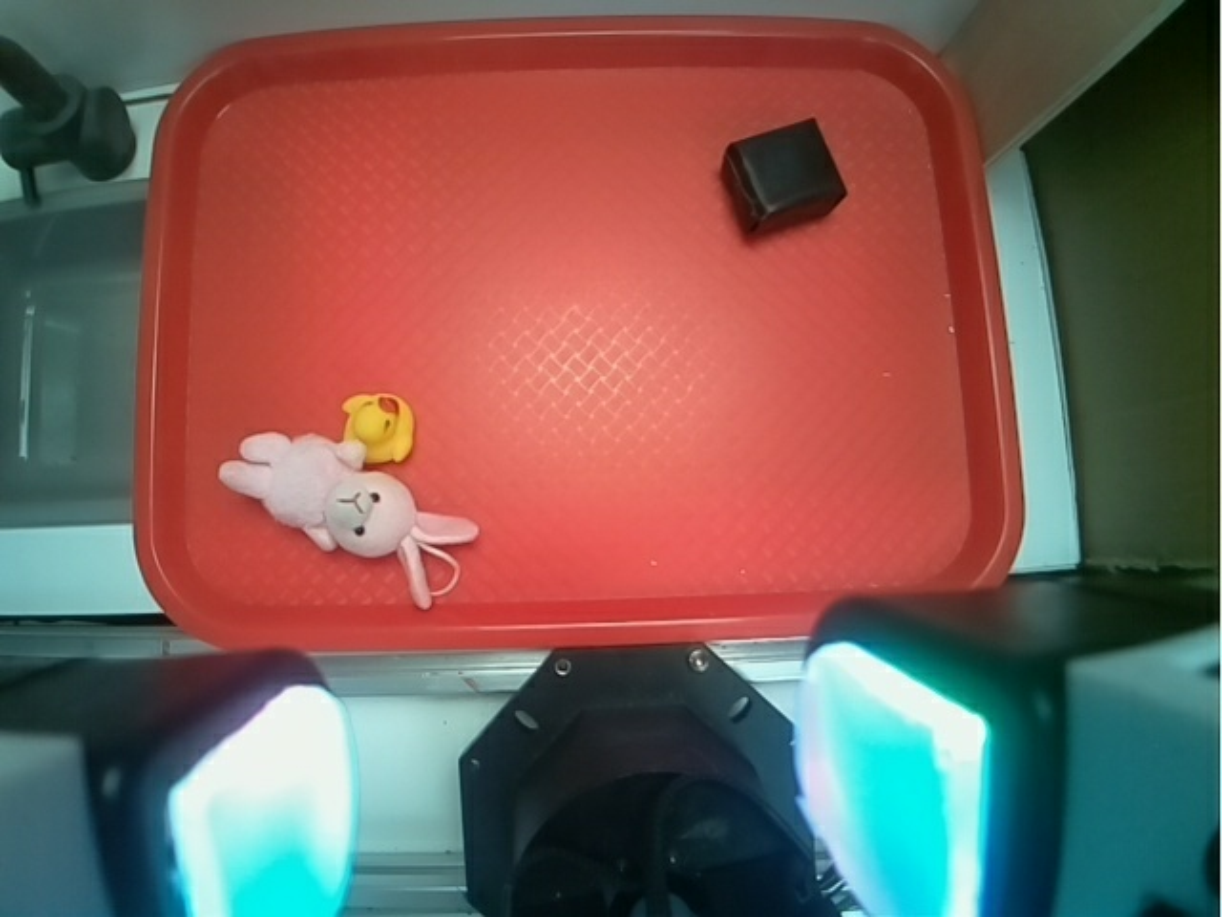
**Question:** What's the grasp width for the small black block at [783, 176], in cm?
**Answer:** The small black block at [783, 176]: about 5.2 cm.

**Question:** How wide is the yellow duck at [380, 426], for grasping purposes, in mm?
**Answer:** It's about 30 mm across.

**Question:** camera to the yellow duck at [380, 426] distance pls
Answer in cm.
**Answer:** Approximately 27.2 cm.

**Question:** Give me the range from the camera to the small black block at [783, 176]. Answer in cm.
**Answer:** It's roughly 29.5 cm from the lens.

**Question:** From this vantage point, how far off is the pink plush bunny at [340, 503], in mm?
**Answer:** Maybe 262 mm.

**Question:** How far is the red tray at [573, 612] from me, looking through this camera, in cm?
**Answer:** It's about 28.1 cm away.

